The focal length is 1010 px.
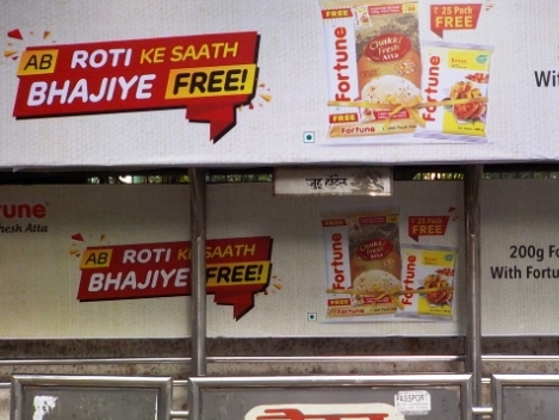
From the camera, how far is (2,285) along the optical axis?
247 inches

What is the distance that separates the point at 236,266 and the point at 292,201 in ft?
1.76

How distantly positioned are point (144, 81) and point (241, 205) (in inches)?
46.9

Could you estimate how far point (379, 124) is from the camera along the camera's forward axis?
17.5 ft

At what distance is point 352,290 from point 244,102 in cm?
150

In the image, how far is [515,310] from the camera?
619cm

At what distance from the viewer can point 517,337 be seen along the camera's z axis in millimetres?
6300

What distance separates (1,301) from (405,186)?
2600 mm

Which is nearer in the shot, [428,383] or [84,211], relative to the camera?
[428,383]

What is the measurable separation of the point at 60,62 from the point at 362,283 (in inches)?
88.1

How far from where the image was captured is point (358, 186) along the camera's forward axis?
549 cm

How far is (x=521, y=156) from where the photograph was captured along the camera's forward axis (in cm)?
527

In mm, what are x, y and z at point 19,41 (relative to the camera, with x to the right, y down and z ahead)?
(-1395, -905, 5462)

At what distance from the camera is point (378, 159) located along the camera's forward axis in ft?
17.5

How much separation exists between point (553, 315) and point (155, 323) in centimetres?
247

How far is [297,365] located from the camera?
6391mm

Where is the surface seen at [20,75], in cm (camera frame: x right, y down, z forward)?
(-138, -72, 543)

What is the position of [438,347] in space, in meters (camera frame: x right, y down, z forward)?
(1.02, 0.89, 6.47)

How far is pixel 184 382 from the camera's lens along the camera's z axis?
18.2 feet

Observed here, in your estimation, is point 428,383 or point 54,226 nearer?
point 428,383
